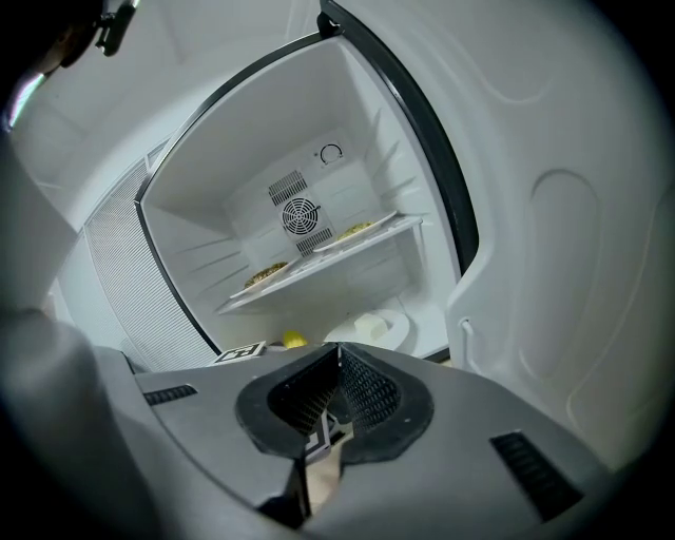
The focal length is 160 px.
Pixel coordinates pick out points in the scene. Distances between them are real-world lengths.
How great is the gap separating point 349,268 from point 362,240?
184 millimetres

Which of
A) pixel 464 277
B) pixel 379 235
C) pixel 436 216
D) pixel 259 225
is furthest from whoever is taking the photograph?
pixel 259 225

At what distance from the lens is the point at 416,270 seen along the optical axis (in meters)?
0.276

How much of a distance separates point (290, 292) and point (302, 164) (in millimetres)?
310

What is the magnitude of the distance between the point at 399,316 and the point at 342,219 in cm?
22.5

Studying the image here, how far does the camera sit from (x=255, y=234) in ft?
1.170

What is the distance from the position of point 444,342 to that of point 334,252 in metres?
0.198

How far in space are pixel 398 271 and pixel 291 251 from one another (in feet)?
0.831

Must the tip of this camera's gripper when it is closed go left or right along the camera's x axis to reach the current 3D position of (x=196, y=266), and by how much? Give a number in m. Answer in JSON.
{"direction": "left", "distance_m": 0.243}

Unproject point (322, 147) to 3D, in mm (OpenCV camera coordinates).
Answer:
(-34, -253, 288)

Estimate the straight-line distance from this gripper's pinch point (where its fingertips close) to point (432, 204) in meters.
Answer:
0.152

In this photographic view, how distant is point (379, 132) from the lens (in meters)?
0.151

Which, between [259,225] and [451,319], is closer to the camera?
[451,319]

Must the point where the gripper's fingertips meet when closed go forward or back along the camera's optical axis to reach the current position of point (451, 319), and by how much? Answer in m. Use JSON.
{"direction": "back", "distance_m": 0.019}

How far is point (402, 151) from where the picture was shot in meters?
0.134

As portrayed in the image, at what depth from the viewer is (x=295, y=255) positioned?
0.366 metres

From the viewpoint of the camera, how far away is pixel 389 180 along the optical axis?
0.206 m

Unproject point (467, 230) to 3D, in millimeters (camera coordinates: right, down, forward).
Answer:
(101, -29, 103)

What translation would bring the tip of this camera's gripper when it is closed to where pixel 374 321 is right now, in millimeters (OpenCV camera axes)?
(70, 40, 157)

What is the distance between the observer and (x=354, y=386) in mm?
83

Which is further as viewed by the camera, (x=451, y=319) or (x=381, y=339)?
(x=381, y=339)

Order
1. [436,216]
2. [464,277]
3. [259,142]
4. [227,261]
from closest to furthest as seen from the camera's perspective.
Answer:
[464,277], [436,216], [259,142], [227,261]

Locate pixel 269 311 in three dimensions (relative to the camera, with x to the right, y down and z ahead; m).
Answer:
(-0.160, 0.103, 0.345)

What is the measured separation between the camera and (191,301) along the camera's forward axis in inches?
7.84

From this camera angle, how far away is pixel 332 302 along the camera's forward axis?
1.315 ft

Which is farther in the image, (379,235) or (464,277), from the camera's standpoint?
(379,235)

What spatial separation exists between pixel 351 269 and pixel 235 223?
0.310m
